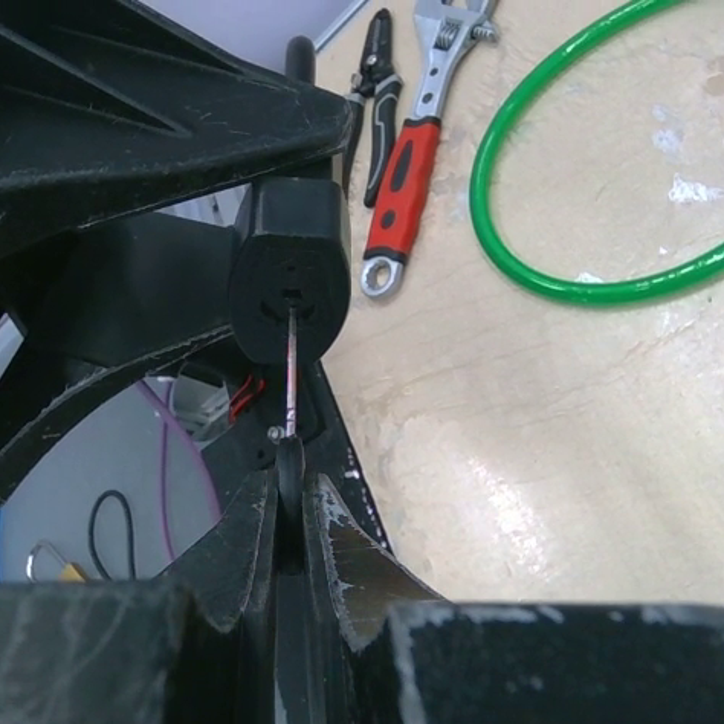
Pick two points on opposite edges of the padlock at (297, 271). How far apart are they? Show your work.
Physical size ≈ 2.7 cm
Opposite edges: (231, 271), (349, 271)
Size in pixels = 349 − 231 = 118 px
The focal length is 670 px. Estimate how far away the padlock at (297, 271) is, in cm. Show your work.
Distance from the camera = focal length × physical size / size in pixels = 670 × 2.7 / 118 = 15.3 cm
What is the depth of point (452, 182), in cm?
45.4
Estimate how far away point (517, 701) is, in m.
0.030
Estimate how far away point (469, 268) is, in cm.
42.9
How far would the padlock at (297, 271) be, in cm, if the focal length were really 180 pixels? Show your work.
Distance from the camera = focal length × physical size / size in pixels = 180 × 2.7 / 118 = 4.1 cm
